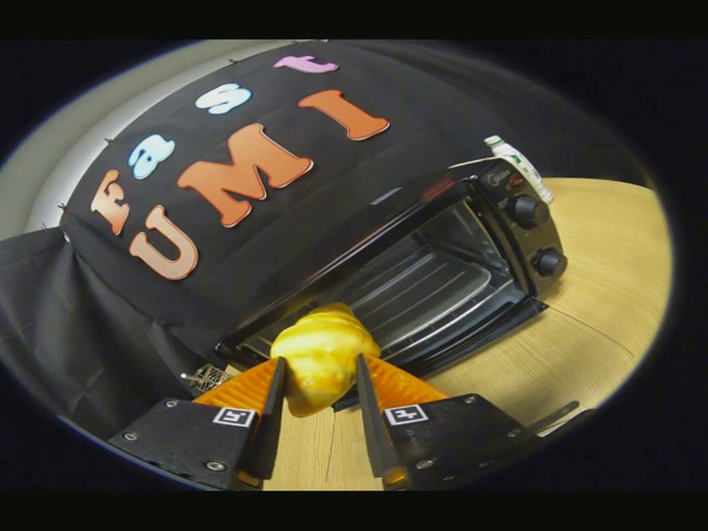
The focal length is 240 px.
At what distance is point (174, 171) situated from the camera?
632mm

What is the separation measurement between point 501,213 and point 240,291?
0.892m

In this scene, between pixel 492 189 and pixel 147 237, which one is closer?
pixel 492 189

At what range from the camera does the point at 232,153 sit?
0.651 meters

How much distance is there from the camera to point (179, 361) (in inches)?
33.80

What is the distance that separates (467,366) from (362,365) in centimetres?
12.6

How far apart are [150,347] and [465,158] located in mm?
1655

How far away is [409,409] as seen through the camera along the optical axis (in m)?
0.071

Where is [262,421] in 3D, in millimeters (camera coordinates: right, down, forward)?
(-31, 67, 67)

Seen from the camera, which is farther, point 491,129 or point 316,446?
point 491,129

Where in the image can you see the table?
[602, 295]

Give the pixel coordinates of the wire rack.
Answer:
(425, 291)

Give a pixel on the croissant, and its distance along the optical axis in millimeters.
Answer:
[324,358], 133 millimeters

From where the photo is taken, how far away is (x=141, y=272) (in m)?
0.755

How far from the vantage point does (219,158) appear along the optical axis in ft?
2.133

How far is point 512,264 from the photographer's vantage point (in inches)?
6.97

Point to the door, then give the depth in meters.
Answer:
[470,335], 0.198 meters

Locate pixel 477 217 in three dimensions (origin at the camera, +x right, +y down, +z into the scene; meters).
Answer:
(0.100, -0.044, 0.172)

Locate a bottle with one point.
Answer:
(518, 166)

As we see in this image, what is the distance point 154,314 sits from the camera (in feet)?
2.748

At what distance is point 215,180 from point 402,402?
86.6 centimetres

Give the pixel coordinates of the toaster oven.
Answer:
[433,251]

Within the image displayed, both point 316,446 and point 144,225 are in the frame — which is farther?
point 144,225
